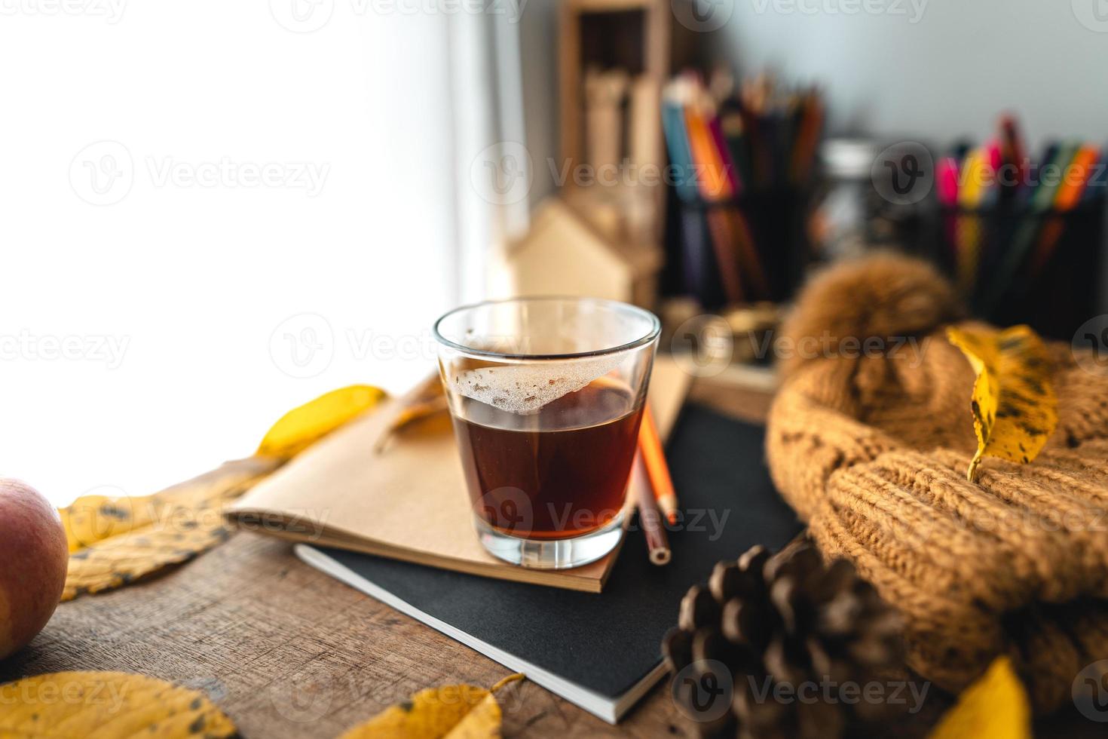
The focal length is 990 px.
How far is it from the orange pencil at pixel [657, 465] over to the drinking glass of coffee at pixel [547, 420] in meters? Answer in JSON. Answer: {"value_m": 0.079}
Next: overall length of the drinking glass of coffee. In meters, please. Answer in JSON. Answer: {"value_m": 0.089}
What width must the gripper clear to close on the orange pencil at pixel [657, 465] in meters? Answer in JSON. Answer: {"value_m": 0.008}
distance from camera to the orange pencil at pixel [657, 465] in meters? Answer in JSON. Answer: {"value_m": 0.382}
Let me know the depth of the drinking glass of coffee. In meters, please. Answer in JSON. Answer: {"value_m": 0.319}
